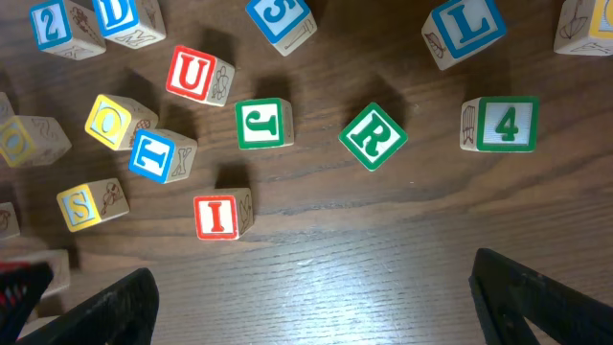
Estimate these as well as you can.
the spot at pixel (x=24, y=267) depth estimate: 9.2in
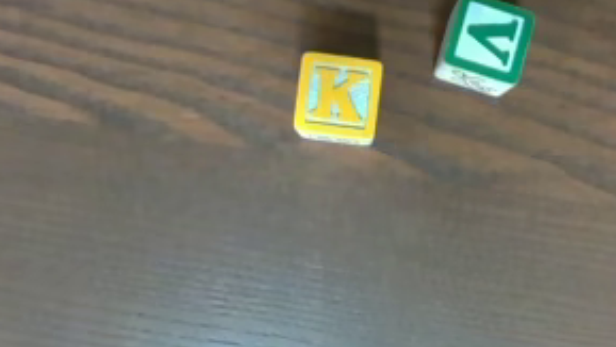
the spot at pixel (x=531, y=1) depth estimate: 11.3in
